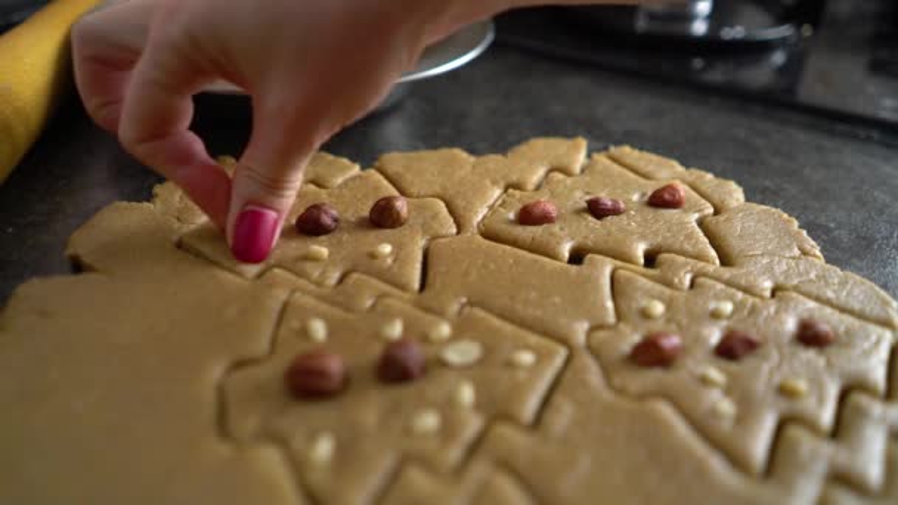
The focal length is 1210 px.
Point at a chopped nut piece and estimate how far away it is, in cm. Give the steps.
Pixel: (315, 375)
Endpoints: (284, 380), (344, 369)
Apparent size = √((344 − 284)² + (380 − 369)²) = 61 px
Physical size ≈ 1.5 cm
Depth = focal length × physical size ÷ apparent size = 1210 × 1.5 ÷ 61 = 29.8 cm
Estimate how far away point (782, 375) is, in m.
0.30
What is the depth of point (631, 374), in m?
0.30
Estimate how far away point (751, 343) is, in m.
0.31
